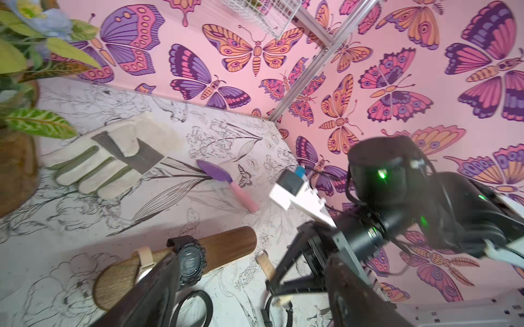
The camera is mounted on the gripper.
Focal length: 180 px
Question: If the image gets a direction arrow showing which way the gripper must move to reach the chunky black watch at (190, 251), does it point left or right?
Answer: left

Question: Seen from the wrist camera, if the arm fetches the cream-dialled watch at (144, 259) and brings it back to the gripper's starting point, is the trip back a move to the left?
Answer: no

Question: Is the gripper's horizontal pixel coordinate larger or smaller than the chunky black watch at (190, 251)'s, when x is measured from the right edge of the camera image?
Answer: smaller

